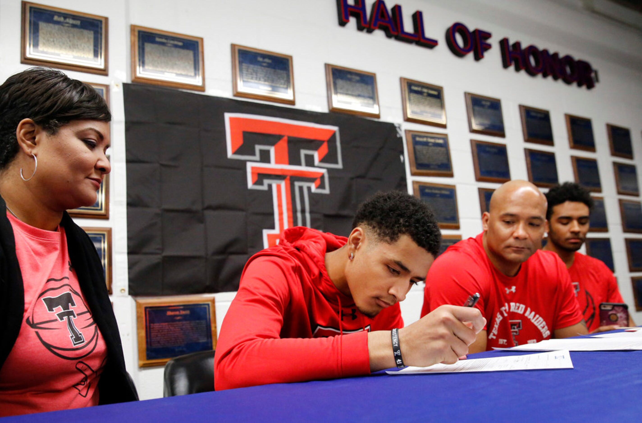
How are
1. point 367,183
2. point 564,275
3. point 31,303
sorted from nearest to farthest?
point 31,303 → point 564,275 → point 367,183

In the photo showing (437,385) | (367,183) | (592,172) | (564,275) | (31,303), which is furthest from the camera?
(592,172)

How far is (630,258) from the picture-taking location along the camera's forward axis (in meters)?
4.11

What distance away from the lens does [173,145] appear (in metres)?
2.34

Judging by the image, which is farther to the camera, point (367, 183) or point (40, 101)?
point (367, 183)

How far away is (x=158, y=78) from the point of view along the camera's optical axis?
2.37 m

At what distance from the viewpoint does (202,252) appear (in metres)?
2.32

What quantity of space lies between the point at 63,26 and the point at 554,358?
2.34 metres

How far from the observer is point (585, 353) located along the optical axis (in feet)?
3.78

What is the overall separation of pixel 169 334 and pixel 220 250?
45 centimetres

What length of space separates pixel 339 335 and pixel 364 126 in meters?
2.07

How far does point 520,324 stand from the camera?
1.94 meters

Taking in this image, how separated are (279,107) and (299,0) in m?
0.74

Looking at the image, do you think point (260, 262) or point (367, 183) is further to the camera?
point (367, 183)

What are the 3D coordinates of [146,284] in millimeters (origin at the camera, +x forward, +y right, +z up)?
(2156, -782, -328)

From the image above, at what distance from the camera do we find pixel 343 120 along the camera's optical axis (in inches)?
113

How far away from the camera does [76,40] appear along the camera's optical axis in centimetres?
219

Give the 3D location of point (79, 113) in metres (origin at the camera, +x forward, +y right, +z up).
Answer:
(1.19, -0.60, 0.24)

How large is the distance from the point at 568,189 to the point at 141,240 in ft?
8.15

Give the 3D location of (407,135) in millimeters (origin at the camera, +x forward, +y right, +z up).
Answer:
(3109, 563, 495)

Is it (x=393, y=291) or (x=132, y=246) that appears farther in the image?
(x=132, y=246)

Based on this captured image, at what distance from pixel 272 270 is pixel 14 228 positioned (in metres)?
0.61

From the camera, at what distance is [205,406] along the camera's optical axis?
2.36ft
